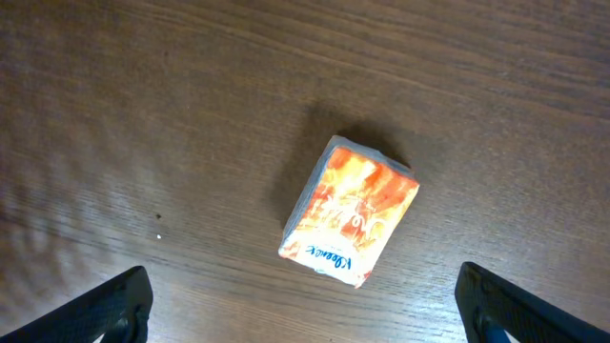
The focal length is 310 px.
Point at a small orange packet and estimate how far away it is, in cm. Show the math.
Position in the image: (350, 211)
Opposite edges: (319, 272), (379, 153)
Apparent size = √((379 − 319)² + (272 − 153)²) = 133 px
Actual size ≈ 7.8 cm
Depth = focal length × actual size ÷ apparent size = 310 × 7.8 ÷ 133 = 18.2 cm
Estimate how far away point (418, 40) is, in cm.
16.3
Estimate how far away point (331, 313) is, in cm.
22.2
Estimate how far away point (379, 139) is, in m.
0.180
